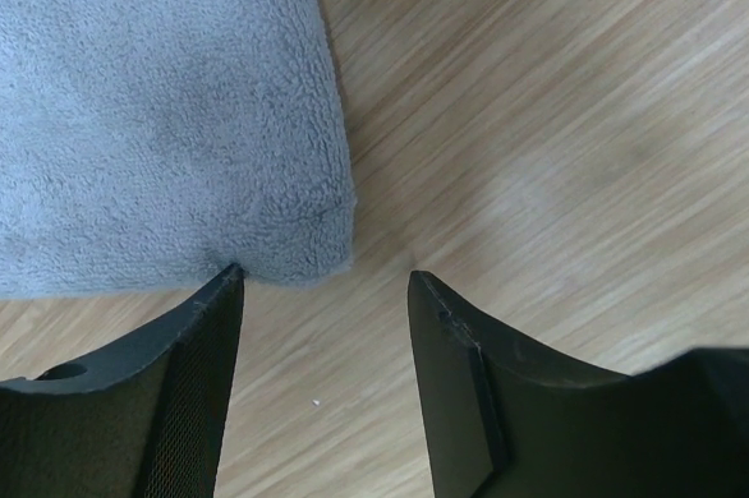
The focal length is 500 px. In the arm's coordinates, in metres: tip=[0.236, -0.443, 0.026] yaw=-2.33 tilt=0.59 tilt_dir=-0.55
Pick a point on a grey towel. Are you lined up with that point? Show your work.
Grey towel: pixel (139, 134)
Spot straight below the gripper: (333, 270)
Error right in the image ≈ -0.057 m
Error up in the image ≈ 0.043 m
Image right, in the arm's axes = (cos(yaw), sin(yaw)) = (cos(-2.33), sin(-2.33)) = (-0.688, -0.725)
Image up, in the arm's axes = (-sin(yaw), cos(yaw)) = (0.725, -0.688)
Move = error right * image right + error up * image up = -0.057 * (-0.688, -0.725) + 0.043 * (0.725, -0.688) = (0.070, 0.012) m
Goal = tip + move = (0.236, -0.443) + (0.070, 0.012) = (0.306, -0.431) m
Length of the move = sqrt(0.070^2 + 0.012^2) = 0.071 m
Lined up (within 0.02 m)? 0.071 >= 0.02, so no
